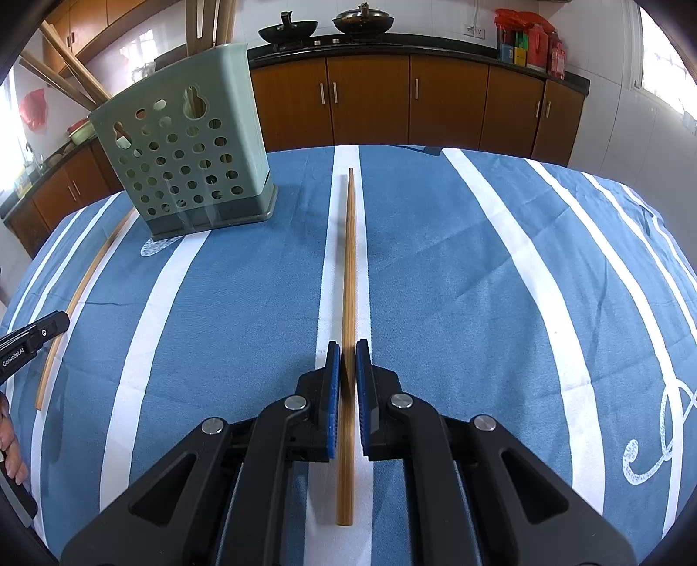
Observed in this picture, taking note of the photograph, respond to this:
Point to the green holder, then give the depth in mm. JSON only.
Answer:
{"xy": [187, 144], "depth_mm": 149}

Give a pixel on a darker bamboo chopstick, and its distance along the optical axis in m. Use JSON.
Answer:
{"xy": [348, 260], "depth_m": 0.171}

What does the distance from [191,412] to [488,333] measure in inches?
6.51

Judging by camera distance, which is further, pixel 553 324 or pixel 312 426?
pixel 553 324

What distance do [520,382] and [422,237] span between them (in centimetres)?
11.7

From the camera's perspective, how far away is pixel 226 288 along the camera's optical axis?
0.541 ft

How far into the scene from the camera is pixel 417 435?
60 millimetres

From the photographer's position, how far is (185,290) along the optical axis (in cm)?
16.5

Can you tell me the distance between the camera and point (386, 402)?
0.253 feet

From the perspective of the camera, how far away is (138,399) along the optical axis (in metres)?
0.11

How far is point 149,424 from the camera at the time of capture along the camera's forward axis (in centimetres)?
10.4

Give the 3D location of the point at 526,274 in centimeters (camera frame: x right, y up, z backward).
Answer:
(12.2, 0.5, -15.7)

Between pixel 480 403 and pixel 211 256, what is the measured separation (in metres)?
0.20

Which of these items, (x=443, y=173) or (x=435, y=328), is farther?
(x=443, y=173)

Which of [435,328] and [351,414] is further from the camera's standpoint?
[435,328]

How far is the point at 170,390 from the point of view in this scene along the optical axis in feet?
0.39

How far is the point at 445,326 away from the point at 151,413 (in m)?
0.17

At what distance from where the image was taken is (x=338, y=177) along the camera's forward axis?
0.810ft

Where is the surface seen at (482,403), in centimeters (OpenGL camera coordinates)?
(6.4, -5.8, -10.8)
